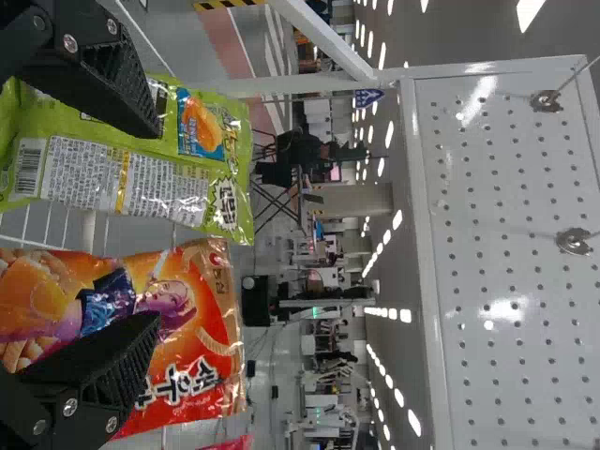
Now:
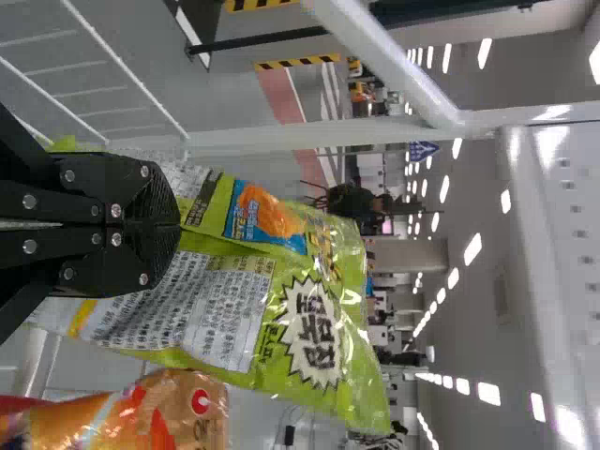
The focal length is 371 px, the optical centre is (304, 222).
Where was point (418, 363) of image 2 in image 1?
[365, 295]
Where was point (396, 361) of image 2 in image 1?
[345, 295]
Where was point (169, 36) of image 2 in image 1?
out of view
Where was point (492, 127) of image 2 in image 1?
[393, 80]
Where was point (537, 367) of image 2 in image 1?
[412, 223]
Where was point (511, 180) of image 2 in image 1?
[403, 115]
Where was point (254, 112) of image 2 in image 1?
[198, 56]
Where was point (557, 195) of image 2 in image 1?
[428, 124]
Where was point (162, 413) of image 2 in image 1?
[191, 265]
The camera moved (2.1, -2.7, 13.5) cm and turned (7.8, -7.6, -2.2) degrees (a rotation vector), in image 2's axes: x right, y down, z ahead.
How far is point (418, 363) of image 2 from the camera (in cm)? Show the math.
Same point in image 1: (365, 295)
Lens distortion: small
With the camera's turn undone = (365, 295) rotated by (-7.8, 7.6, 2.2) degrees = (416, 356)
Shift in y = 356 - 363 = -7 px, too small to triangulate
Depth by eye ~ 390.2 cm
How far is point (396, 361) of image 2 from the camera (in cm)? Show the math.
Same point in image 1: (345, 295)
Lens distortion: small
With the camera's turn undone = (345, 295) rotated by (-7.8, 7.6, 2.2) degrees = (394, 354)
Shift in y = 354 - 361 = -7 px, too small to triangulate
Depth by eye ~ 405.1 cm
